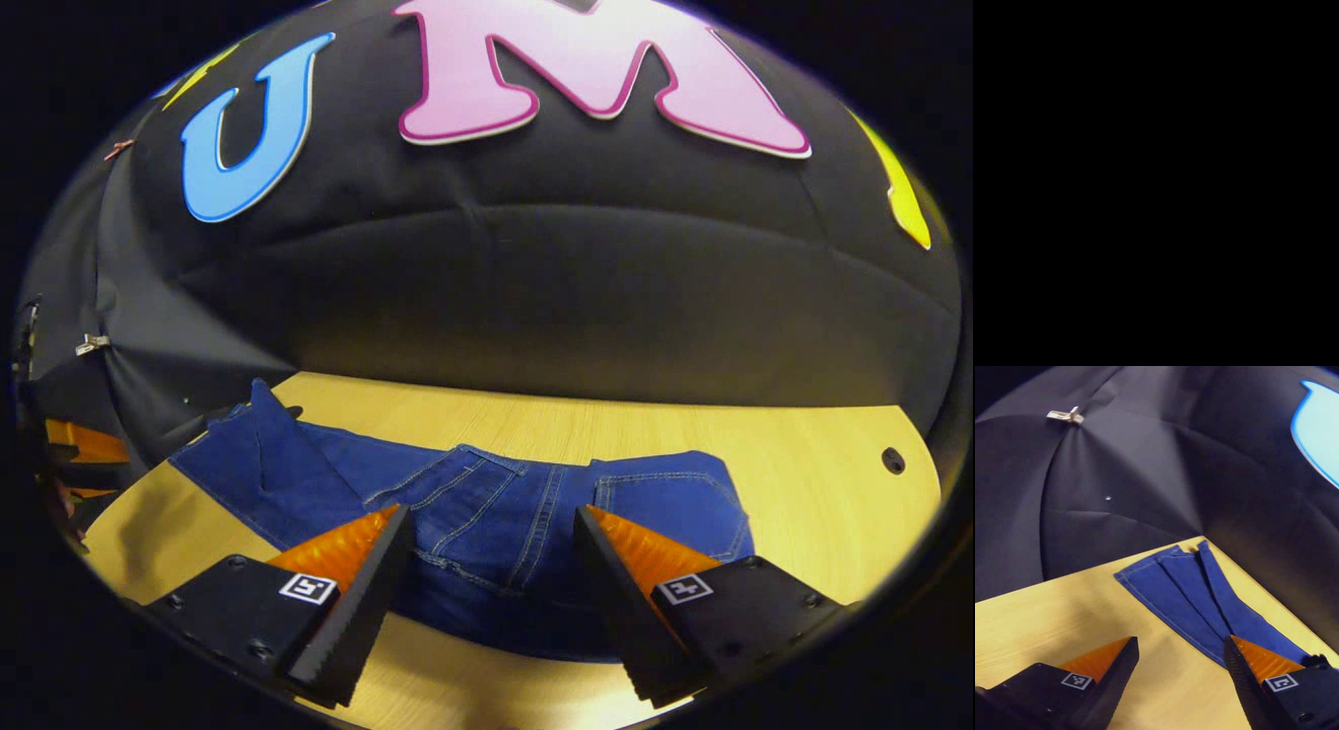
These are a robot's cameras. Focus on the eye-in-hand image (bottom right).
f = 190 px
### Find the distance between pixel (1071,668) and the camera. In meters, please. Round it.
0.08 m, roughly.

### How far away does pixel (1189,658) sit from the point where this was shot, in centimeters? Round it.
I'd say 21 cm.

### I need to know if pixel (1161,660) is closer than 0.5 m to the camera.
Yes

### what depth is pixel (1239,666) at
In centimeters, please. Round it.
Roughly 8 cm from the viewpoint.

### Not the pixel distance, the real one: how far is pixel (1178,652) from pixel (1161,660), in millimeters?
I get 30 mm.

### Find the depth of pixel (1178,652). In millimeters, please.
It's roughly 219 mm from the lens.

